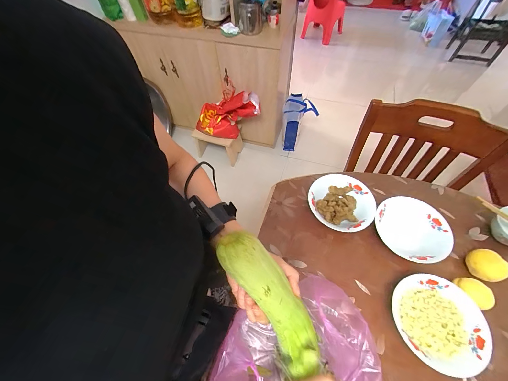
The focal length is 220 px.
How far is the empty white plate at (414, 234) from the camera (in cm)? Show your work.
Opposite edges: (376, 229), (451, 229)
Physical span: about 18.9 cm
Span in the image = 451 - 376 = 75 px
Depth = focal length * physical span / span in the image = 220 * 18.9 / 75 = 55.4 cm
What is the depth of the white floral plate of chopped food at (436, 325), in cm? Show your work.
Opposite edges: (399, 281), (485, 368)
Physical span: about 25.3 cm
Span in the image = sqrt((485 - 399)^2 + (368 - 281)^2) = 122 px
Depth = focal length * physical span / span in the image = 220 * 25.3 / 122 = 45.6 cm
